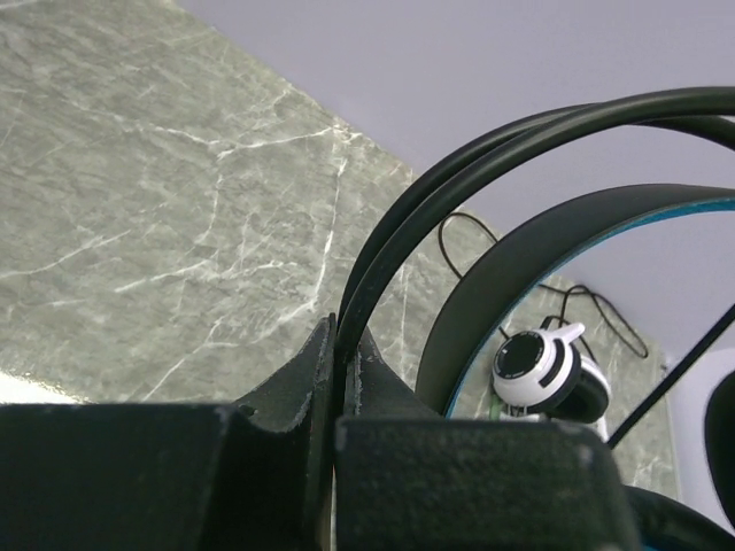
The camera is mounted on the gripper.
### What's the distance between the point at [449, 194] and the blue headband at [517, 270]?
3.0 cm

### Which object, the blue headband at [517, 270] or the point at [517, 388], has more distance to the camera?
the point at [517, 388]

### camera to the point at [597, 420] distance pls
52.8 cm

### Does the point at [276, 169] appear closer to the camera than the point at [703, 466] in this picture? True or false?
true

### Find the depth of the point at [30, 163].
36.9 cm

